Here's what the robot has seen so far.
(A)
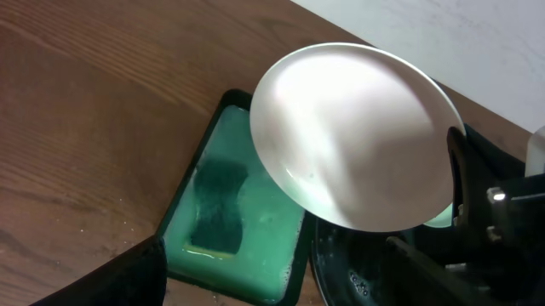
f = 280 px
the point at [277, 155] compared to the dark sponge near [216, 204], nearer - the point at [277, 155]
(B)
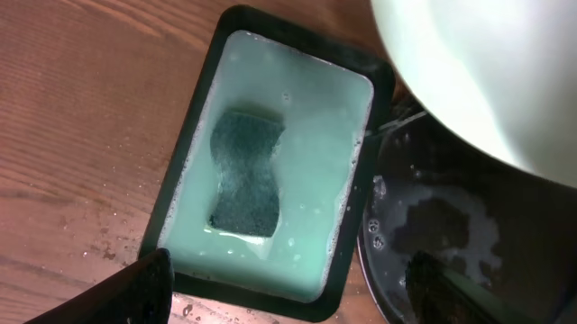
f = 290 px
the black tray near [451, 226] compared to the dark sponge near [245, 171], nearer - the dark sponge
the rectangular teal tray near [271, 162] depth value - 30.4 cm
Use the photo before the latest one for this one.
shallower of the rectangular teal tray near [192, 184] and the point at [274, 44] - the rectangular teal tray near [192, 184]
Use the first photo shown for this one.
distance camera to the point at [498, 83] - 62.5 cm
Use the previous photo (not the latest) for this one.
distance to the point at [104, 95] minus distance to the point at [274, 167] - 13.9 cm
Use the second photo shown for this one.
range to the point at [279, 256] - 29.9 cm
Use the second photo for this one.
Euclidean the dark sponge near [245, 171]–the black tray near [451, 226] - 24.9 cm
